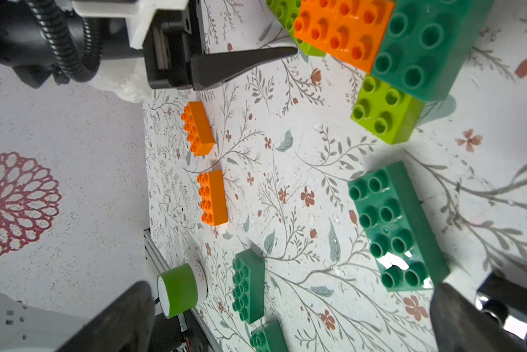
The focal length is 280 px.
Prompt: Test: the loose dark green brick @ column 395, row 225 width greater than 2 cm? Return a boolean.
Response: True

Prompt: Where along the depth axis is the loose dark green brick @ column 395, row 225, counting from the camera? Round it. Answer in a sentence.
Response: The loose dark green brick @ column 395, row 225 lies at roughly 16 cm from the camera.

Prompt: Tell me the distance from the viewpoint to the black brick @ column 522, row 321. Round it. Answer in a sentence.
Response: The camera is separated from the black brick @ column 522, row 321 by 12 cm.

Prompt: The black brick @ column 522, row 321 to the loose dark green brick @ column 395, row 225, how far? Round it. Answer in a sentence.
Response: The actual distance between the black brick @ column 522, row 321 and the loose dark green brick @ column 395, row 225 is close to 6 cm.

